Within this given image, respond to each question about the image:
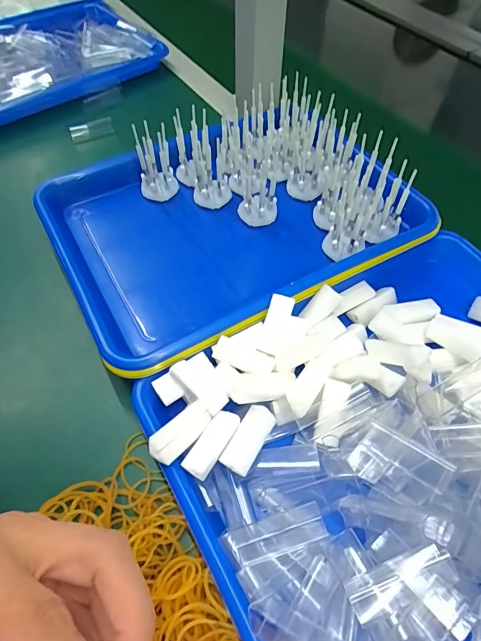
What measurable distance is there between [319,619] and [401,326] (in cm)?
21.8

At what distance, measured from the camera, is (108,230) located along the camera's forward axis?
0.422 metres

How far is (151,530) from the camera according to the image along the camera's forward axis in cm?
26.5

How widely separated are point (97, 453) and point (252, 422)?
13.2cm

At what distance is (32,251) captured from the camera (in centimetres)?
44.0

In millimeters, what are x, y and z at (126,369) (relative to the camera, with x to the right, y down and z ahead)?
(-82, 35, 301)

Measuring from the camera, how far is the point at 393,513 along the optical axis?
25.3 cm

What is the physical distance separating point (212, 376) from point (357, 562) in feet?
0.490

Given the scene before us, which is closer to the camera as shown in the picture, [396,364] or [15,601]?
[15,601]

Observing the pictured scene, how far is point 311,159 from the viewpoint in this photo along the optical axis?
0.453 m

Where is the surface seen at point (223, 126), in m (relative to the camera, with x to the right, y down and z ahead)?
(-0.017, -0.195, 0.418)

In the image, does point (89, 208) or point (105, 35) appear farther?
point (105, 35)

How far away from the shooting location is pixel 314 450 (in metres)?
0.285

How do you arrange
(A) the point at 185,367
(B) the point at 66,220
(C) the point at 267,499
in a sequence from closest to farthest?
(C) the point at 267,499, (A) the point at 185,367, (B) the point at 66,220

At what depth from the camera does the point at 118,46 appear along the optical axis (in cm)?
61.5

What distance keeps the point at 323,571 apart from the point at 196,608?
0.077 m

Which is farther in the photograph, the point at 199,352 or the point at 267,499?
the point at 199,352

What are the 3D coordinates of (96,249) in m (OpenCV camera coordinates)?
(-0.137, -0.068, 0.395)

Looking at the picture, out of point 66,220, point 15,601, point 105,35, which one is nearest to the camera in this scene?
point 15,601

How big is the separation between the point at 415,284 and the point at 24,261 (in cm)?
40.0

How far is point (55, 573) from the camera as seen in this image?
15.8cm

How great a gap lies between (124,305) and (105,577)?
24.3 cm

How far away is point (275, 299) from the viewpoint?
32.4 centimetres
